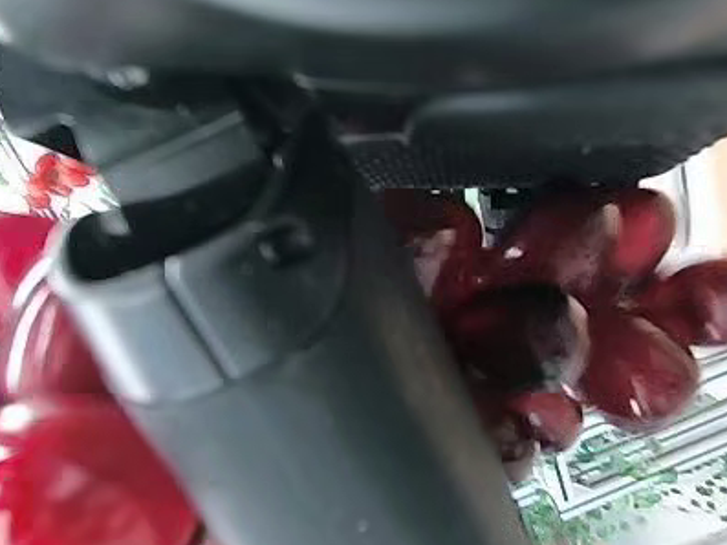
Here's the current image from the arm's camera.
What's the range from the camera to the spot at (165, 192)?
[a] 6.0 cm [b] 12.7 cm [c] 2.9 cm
[a] 6.0 cm
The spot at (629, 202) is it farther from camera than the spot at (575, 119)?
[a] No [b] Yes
[b] Yes
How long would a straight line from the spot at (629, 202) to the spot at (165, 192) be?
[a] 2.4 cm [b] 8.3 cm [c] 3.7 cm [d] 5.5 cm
[b] 8.3 cm
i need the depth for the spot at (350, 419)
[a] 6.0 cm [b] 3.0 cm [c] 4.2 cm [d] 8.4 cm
[a] 6.0 cm
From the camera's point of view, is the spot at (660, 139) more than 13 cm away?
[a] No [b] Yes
[a] No
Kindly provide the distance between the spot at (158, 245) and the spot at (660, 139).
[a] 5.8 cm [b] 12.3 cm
[a] 5.8 cm
